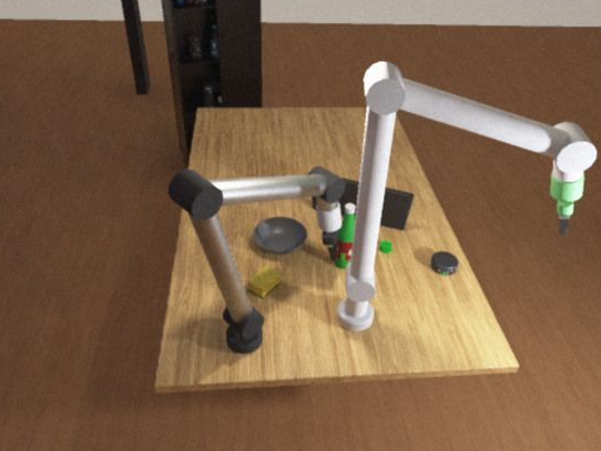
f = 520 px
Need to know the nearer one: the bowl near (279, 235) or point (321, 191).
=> point (321, 191)
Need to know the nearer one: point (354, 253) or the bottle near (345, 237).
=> point (354, 253)
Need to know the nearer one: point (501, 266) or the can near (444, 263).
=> the can near (444, 263)
